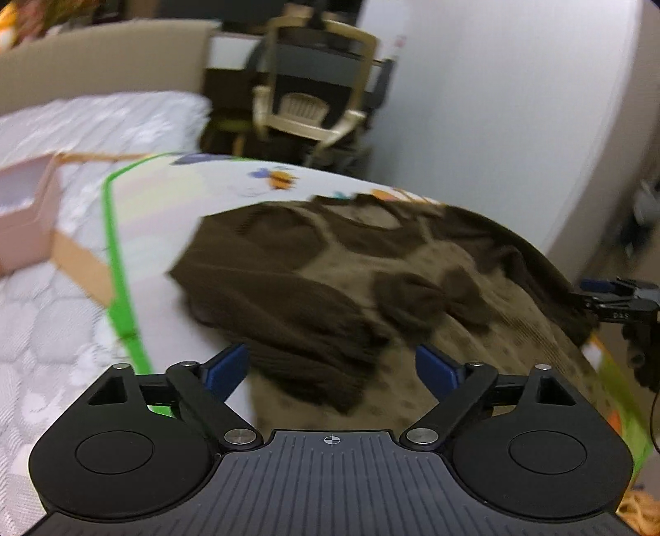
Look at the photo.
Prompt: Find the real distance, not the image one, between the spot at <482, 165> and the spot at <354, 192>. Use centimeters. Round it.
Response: 72

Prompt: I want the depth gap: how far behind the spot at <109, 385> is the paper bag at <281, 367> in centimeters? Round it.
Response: not visible

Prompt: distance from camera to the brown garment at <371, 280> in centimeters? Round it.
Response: 28

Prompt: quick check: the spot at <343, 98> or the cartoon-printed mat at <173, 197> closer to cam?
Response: cartoon-printed mat at <173, 197>

